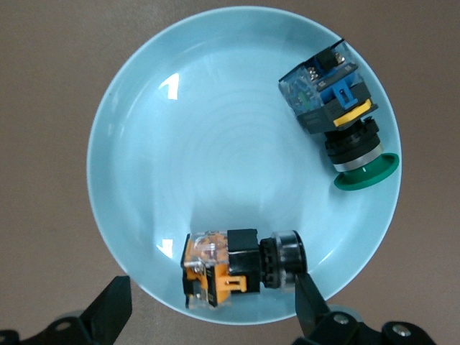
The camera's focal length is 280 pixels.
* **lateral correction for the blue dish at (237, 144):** right
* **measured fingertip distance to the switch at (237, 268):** 25 mm
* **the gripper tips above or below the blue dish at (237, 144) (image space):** below
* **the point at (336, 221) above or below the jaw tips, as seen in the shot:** above
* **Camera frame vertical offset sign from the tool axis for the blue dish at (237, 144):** up
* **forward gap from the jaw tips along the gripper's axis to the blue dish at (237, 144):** 19 mm
